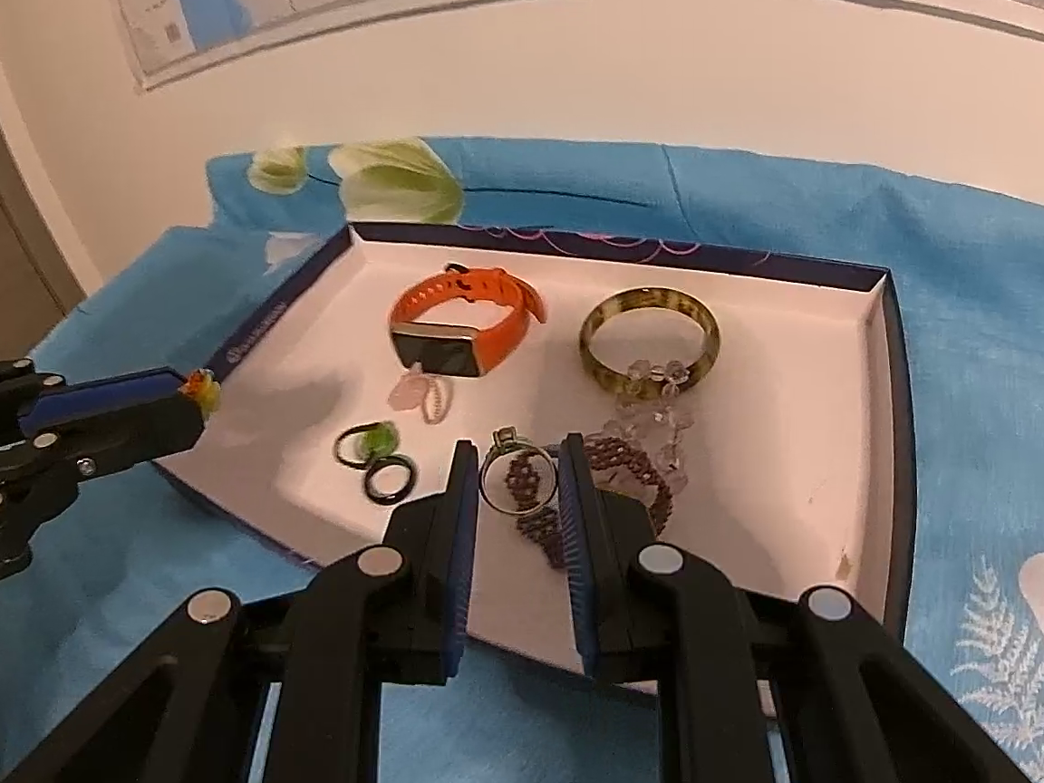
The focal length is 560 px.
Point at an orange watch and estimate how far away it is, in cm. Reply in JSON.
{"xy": [448, 349], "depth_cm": 23.6}
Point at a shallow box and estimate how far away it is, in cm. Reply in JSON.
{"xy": [800, 443], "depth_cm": 18.4}
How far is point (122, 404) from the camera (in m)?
0.126
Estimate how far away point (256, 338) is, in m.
0.269
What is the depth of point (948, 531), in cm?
14.0
